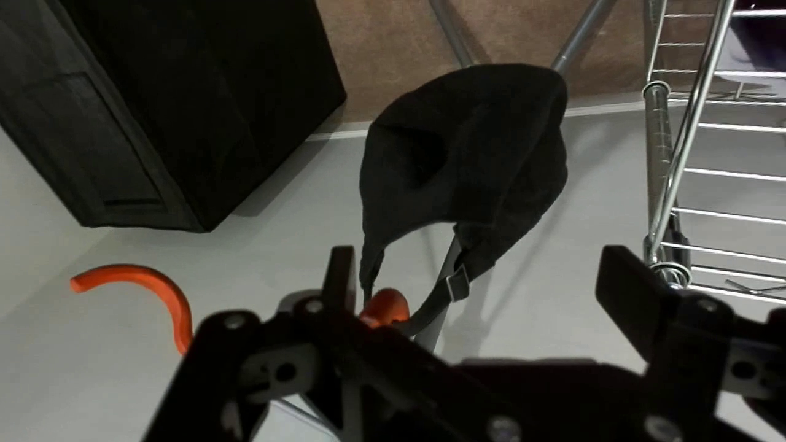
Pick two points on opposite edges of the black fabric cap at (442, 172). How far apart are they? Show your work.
Physical size ~ 13.8 cm
Edge pixels: (377, 117), (520, 238)
Size in the image = sqrt((520 - 377)**2 + (238 - 117)**2) = 187 px
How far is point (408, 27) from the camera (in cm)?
130.5
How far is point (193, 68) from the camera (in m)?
0.992
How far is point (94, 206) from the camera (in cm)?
119.5
